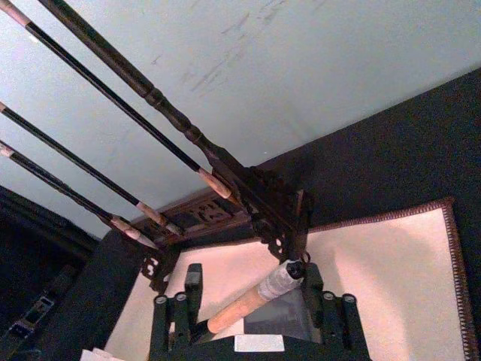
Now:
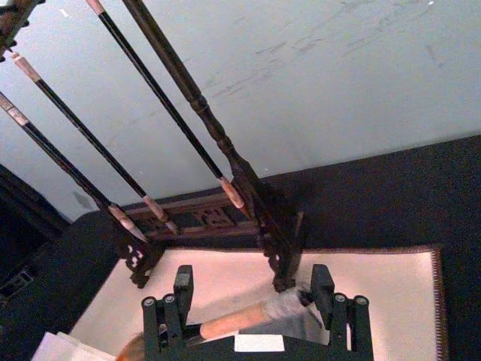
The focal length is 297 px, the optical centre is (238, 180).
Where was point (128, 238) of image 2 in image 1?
[138, 247]
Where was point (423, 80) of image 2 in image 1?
[406, 19]
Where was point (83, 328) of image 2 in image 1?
[116, 341]
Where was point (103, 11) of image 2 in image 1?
[29, 22]
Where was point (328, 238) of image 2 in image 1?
[332, 213]
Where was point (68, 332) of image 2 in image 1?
[103, 348]
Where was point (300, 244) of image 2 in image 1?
[303, 223]
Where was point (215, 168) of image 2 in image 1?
[191, 161]
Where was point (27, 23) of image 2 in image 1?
out of view
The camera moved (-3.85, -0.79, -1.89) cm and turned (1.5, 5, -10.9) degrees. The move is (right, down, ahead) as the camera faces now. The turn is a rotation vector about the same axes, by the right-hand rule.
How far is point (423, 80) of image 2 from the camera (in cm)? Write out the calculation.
In image 1: (406, 19)
Lens distortion: small
With the camera's turn undone = (406, 19) rotated by (-1.5, -5, 10.9) degrees = (396, 66)
Disparity in x = 396 − 423 = -27 px
Pixels from centre = 396 − 238 = 158 px
Depth = (focal length × move right − pixels from centre × move ahead) / disparity = (297 × (-3.85) − 158 × (-1.89)) / (-27) = (-1143.45 − (-298.62)) / (-27) = -844.83 / (-27) = 31.3 cm
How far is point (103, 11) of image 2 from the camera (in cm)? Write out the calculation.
In image 1: (29, 22)
Lens distortion: small
With the camera's turn undone = (29, 22) rotated by (-1.5, -5, 10.9) degrees = (27, -18)
Disparity in x = 27 − 103 = -76 px
Pixels from centre = 27 − 238 = -211 px
Depth = (focal length × move right − pixels from centre × move ahead) / disparity = (297 × (-3.85) − (-211) × (-1.89)) / (-76) = (-1143.45 − 398.79) / (-76) = -1542.24 / (-76) = 20.3 cm
